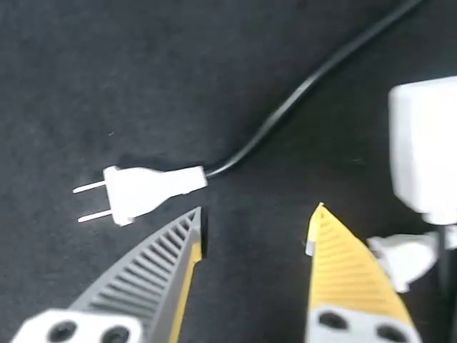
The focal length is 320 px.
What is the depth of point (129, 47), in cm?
12.8
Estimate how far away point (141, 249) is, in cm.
10.2
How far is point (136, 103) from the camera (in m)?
0.135
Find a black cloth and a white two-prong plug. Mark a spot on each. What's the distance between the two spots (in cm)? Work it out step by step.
Black cloth: pixel (168, 82), depth: about 13.2 cm
White two-prong plug: pixel (136, 189), depth: about 13.4 cm
Gap across the image: about 4.6 cm
Depth gap = 13.4 - 13.2 = 0.2 cm
Total distance = sqrt(gap across the image^2 + depth gap^2) = sqrt(4.6^2 + 0.2^2) = 4.6 cm
